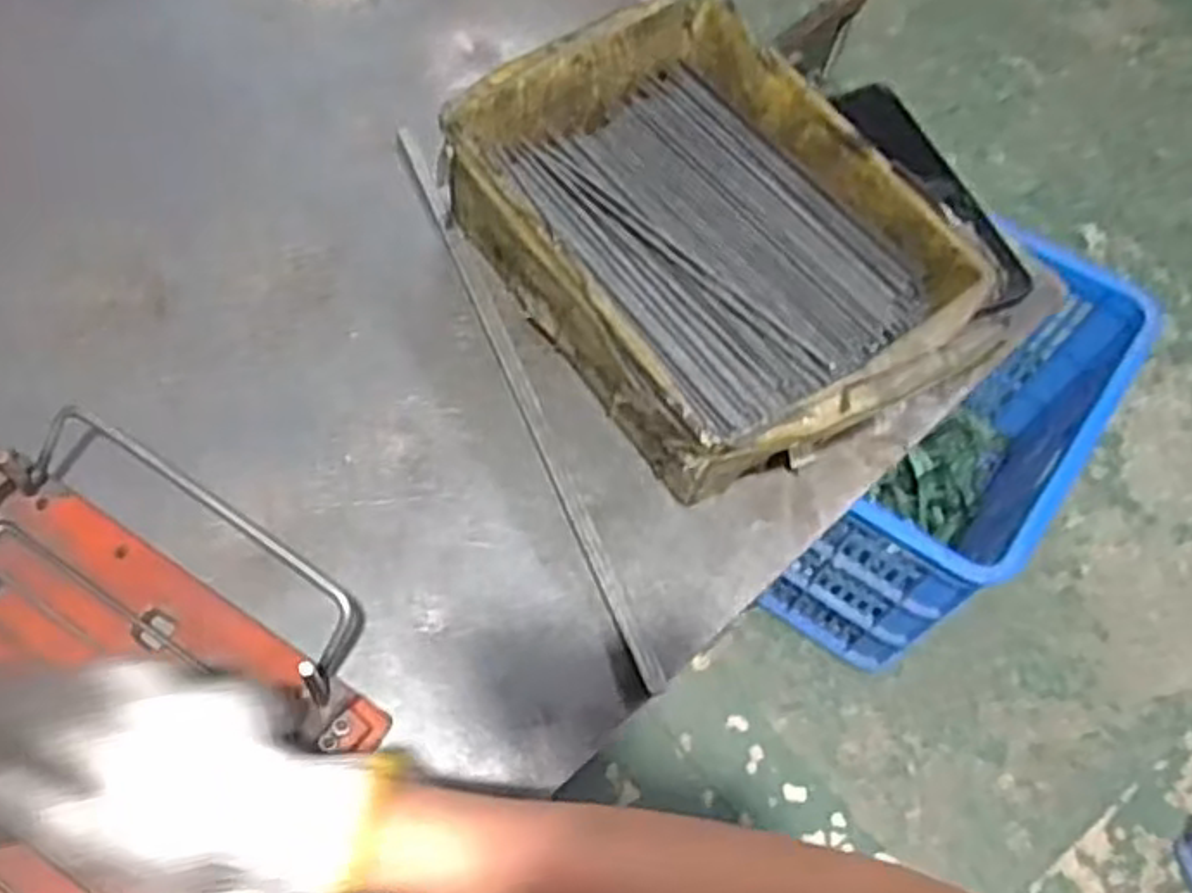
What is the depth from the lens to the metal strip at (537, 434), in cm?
55.2
